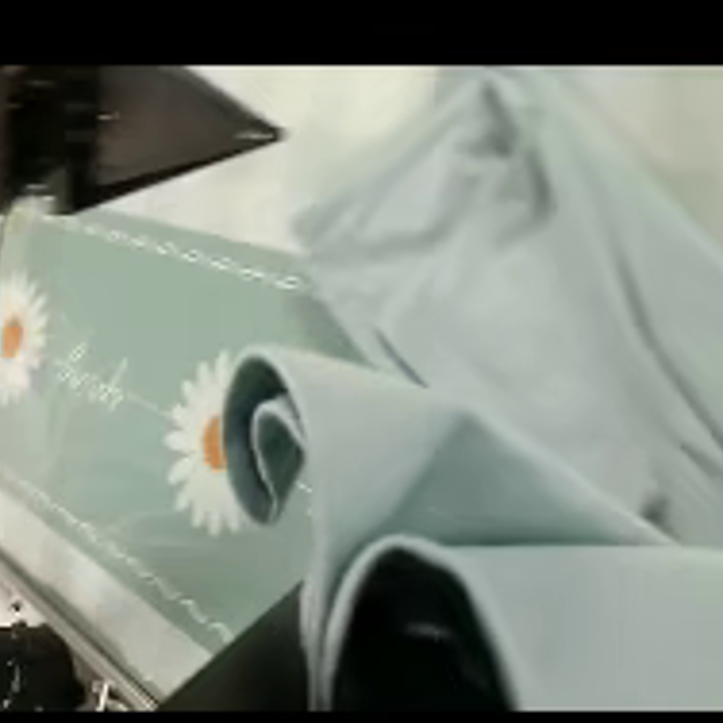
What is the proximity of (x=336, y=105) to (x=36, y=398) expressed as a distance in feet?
1.277

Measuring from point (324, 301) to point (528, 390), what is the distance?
0.160m

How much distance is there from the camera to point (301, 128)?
0.580 meters

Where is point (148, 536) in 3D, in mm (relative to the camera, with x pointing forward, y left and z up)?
(630, 156, -128)

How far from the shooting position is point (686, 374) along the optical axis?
38.0cm

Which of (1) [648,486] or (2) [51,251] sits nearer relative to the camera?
(1) [648,486]

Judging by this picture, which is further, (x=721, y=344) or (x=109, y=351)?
(x=109, y=351)

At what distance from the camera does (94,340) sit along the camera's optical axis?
71.5 cm

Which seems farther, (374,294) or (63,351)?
(63,351)

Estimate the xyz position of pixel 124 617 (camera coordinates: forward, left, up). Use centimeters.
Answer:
(63.4, 17.6, -19.0)

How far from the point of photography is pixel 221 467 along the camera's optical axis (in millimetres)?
587

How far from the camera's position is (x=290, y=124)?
23.17 inches

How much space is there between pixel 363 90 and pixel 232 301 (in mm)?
161

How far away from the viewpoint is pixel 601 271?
0.415m

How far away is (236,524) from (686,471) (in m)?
0.297

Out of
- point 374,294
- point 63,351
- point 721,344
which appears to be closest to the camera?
point 721,344

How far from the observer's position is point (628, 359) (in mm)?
399

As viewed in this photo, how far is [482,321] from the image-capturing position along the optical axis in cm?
45.7

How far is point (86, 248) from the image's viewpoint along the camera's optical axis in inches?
29.27

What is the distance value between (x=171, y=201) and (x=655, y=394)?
41.2 centimetres

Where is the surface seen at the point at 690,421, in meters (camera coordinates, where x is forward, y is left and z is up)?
(0.377, -0.138, -0.025)

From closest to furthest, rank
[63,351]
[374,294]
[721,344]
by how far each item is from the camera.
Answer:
[721,344]
[374,294]
[63,351]

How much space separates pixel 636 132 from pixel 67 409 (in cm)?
50.3
